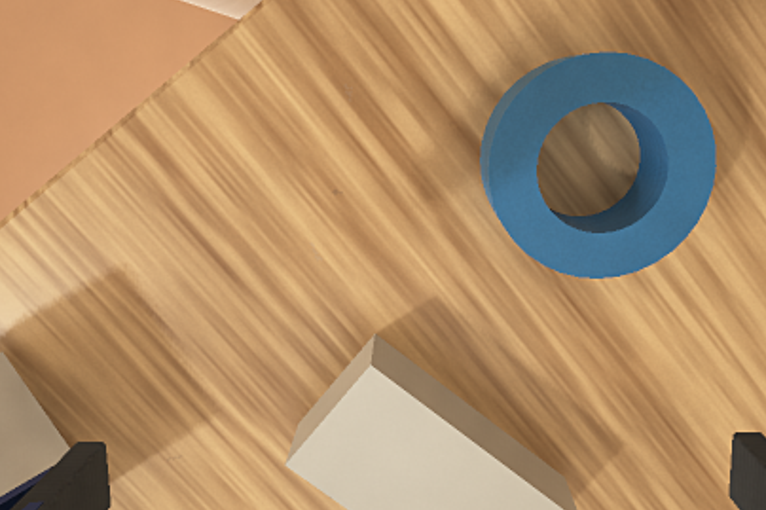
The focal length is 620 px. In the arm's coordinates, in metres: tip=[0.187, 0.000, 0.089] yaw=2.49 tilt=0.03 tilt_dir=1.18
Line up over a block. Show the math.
Block: pixel (427, 463)
Spot straight below the gripper: (417, 322)
Offset right in the image ~ 0.002 m
Offset up in the image ~ -0.031 m
Image right, in the arm's axes = (cos(yaw), sin(yaw)) = (cos(2.49), sin(2.49)) = (-0.795, 0.606)
Image up, in the arm's axes = (-sin(yaw), cos(yaw)) = (-0.606, -0.795)
Move = offset right * image right + offset up * image up = 0.002 * (-0.795, 0.606) + (-0.031) * (-0.606, -0.795) = (0.017, 0.026) m
Goal = tip + move = (0.187, 0.000) + (0.017, 0.026) = (0.204, 0.026) m
Length of the move = sqrt(0.017**2 + 0.026**2) = 0.031 m
Already lined up (within 0.02 m)? 0.031 >= 0.02, so no
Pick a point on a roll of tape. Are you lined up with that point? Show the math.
Roll of tape: pixel (655, 186)
Spot straight below the gripper: (417, 322)
Offset right in the image ~ 0.060 m
Offset up in the image ~ 0.041 m
Image right, in the arm's axes = (cos(yaw), sin(yaw)) = (cos(2.49), sin(2.49)) = (-0.795, 0.606)
Image up, in the arm's axes = (-sin(yaw), cos(yaw)) = (-0.606, -0.795)
Move = offset right * image right + offset up * image up = 0.060 * (-0.795, 0.606) + 0.041 * (-0.606, -0.795) = (-0.073, 0.004) m
Goal = tip + move = (0.187, 0.000) + (-0.073, 0.004) = (0.114, 0.004) m
Length of the move = sqrt((-0.073)**2 + 0.004**2) = 0.073 m
Lined up (within 0.02 m)? 0.073 >= 0.02, so no
